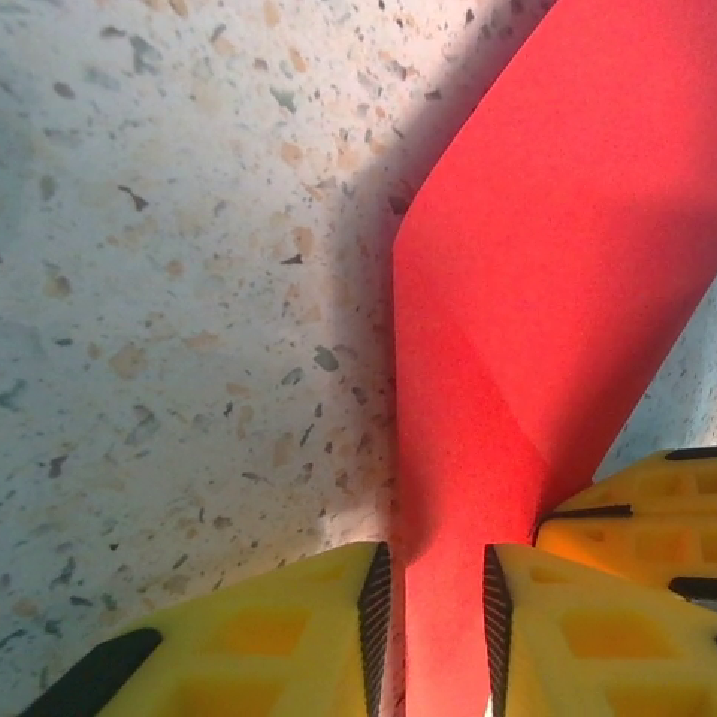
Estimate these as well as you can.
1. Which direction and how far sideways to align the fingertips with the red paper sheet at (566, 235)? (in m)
0.025 m to the right
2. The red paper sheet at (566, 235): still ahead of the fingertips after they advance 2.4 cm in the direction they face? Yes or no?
yes
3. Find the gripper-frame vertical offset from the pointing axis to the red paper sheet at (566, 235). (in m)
0.042 m up
